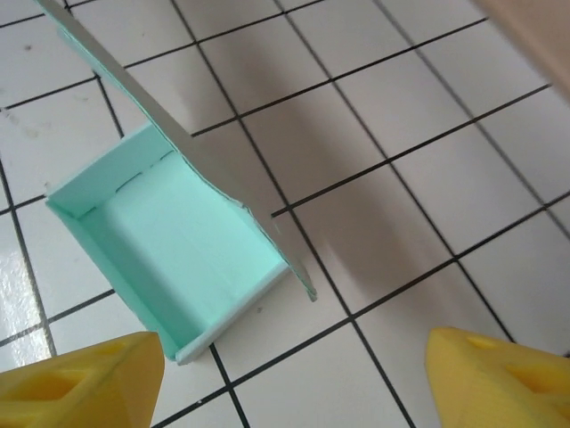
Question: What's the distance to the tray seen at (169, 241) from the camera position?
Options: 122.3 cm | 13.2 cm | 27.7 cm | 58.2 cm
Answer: 27.7 cm

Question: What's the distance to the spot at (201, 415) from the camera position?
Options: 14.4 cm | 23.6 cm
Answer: 23.6 cm

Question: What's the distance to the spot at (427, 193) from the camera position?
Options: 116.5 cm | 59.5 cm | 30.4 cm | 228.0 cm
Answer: 30.4 cm

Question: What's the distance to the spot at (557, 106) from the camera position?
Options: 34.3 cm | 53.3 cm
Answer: 34.3 cm

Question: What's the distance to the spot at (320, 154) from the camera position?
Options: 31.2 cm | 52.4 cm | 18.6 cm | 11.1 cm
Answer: 31.2 cm

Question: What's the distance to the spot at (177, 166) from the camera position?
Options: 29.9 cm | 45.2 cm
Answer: 29.9 cm

